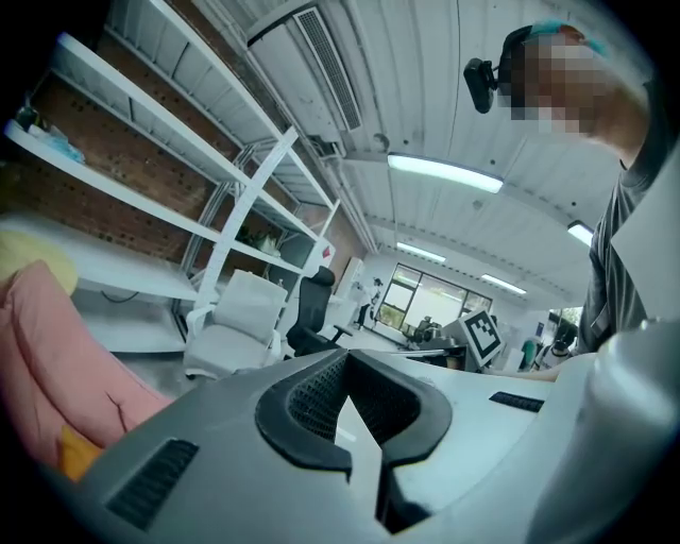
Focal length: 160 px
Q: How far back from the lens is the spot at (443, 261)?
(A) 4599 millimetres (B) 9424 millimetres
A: A
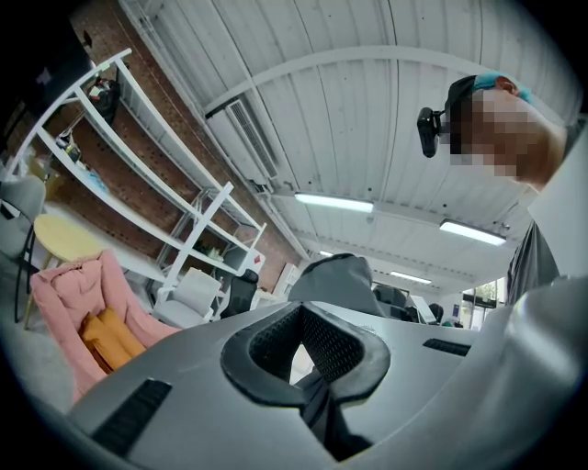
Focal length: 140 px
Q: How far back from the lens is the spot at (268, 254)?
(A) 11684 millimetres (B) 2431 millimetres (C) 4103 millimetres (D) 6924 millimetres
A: C
